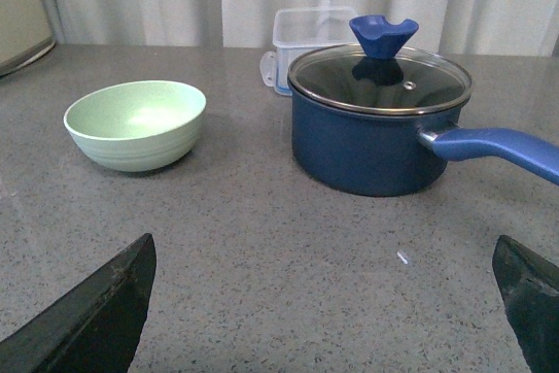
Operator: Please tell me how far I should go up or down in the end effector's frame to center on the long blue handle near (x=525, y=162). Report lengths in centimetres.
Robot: down 6.1
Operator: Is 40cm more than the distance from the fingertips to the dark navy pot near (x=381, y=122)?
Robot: yes
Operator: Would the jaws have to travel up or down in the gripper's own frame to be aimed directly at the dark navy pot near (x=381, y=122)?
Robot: down
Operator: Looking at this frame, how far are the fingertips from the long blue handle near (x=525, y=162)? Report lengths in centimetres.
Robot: 20.7
